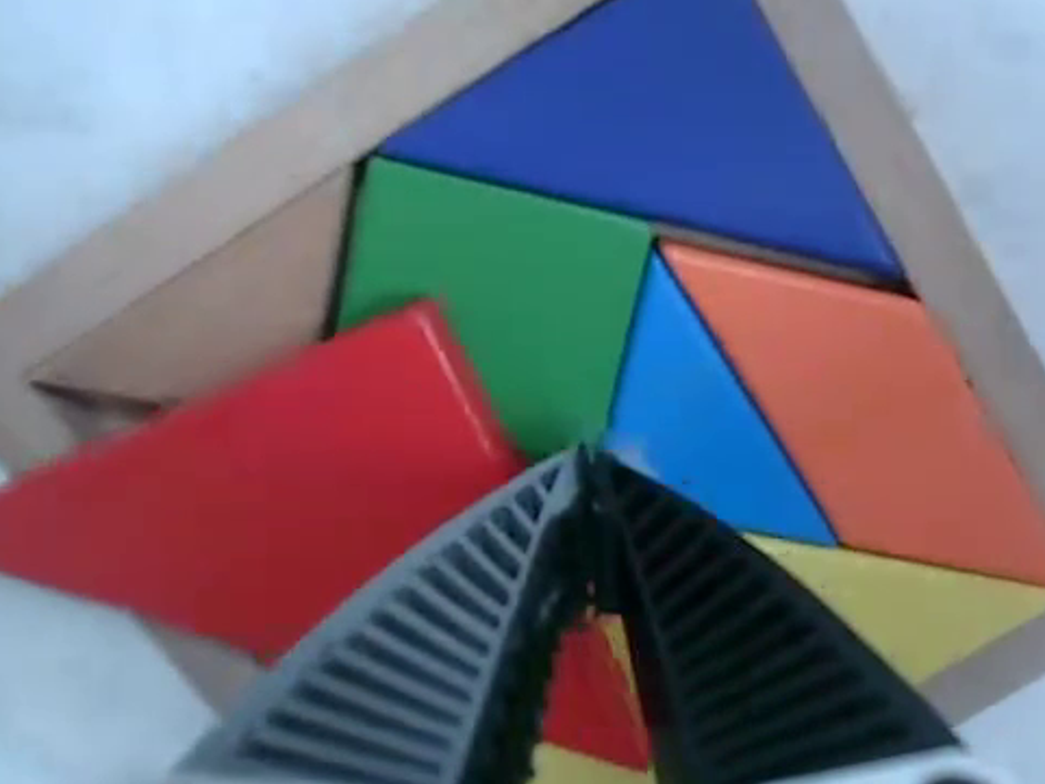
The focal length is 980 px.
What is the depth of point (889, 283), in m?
0.127
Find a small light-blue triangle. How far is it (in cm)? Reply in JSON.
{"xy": [702, 420], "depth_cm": 13.0}
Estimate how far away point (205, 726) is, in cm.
14.2
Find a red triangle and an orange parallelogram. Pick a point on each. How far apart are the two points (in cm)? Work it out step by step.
Red triangle: at (257, 494), depth: about 12.6 cm
Orange parallelogram: at (867, 411), depth: about 13.1 cm
Offset across the image: about 8.0 cm
Depth offset = 13.1 - 12.6 = 0.5 cm
Distance = sqrt(offset across the image^2 + depth offset^2) = sqrt(8.0^2 + 0.5^2) = 8.0 cm
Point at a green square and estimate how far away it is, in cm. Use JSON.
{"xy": [487, 300], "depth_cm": 12.5}
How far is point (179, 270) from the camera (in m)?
0.124
